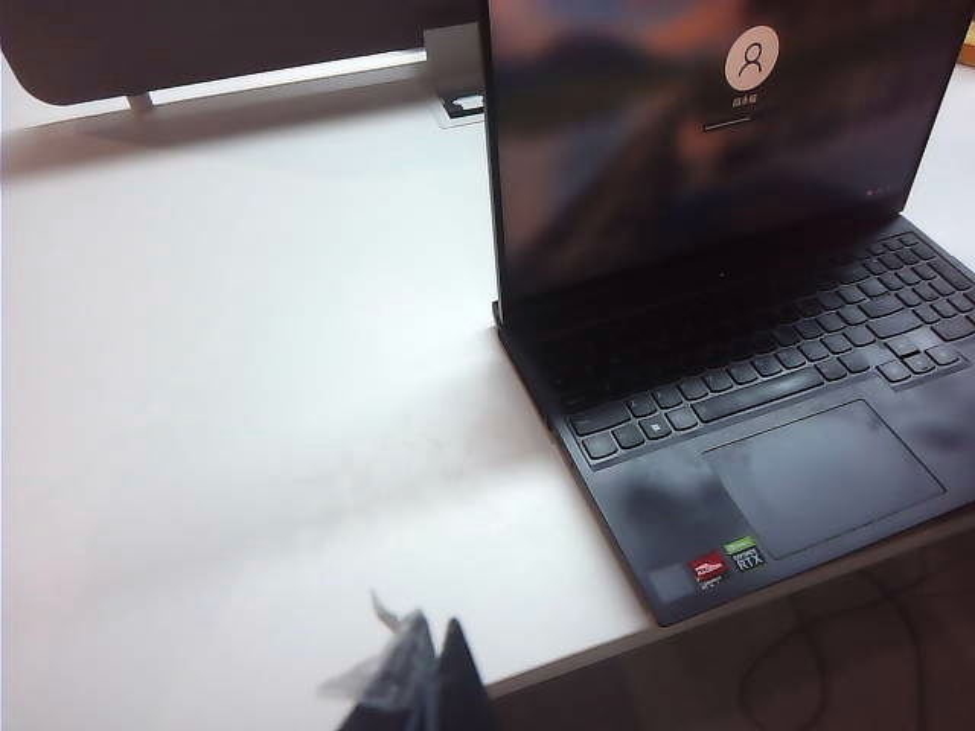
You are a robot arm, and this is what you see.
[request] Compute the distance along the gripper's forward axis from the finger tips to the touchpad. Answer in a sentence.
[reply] Looking down the gripper's axis, the fingertips are behind the touchpad by 26.8 cm.
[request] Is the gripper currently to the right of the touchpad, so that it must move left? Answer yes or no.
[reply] No
